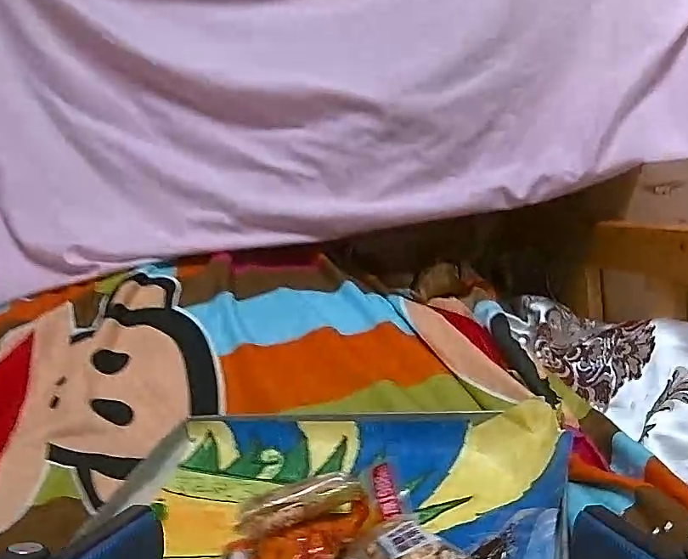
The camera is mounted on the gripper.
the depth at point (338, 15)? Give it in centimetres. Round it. I'd estimate 75 cm.
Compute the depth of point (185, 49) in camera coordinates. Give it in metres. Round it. It's roughly 0.80 m from the lens.
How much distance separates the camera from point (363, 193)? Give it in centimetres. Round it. Looks like 75 cm.
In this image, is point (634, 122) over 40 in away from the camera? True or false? False
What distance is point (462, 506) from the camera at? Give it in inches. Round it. 17 in, roughly.
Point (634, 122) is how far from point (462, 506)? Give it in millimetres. Around 487 mm.
